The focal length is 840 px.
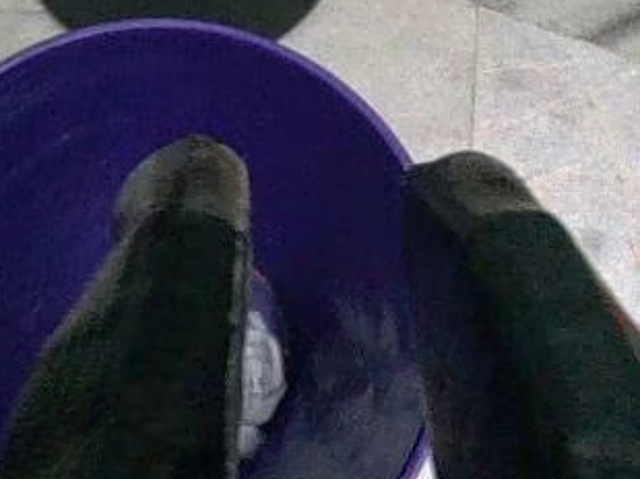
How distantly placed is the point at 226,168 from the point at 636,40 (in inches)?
28.52

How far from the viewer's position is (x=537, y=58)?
72.1 centimetres

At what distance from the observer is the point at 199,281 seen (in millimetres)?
70

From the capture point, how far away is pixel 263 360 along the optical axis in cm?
58.9

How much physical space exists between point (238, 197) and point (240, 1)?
62.6cm

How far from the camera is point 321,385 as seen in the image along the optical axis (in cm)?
54.6

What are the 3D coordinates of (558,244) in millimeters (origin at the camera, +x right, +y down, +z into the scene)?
(21, 0, 77)

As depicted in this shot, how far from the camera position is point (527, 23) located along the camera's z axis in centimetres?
72.5

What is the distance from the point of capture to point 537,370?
0.213 ft

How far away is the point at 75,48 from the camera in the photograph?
377 mm

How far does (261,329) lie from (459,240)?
1.726 feet

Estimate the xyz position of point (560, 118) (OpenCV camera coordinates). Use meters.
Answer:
(0.202, -0.103, 0.715)

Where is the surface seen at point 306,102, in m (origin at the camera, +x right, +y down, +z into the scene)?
(-0.007, -0.068, 0.409)

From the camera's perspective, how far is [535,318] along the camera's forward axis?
2.66 inches

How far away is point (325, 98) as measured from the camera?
0.40 meters
